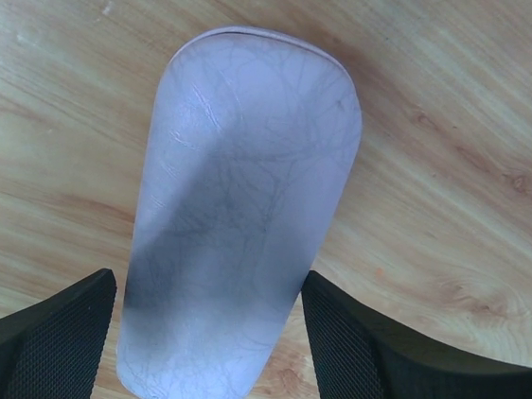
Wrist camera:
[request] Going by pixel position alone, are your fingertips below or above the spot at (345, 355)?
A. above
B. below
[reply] A.
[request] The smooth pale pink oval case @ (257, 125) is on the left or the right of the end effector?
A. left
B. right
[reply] B.
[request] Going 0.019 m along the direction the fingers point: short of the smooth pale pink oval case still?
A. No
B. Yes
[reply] A.
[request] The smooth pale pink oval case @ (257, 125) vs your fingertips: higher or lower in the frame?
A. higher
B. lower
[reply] A.
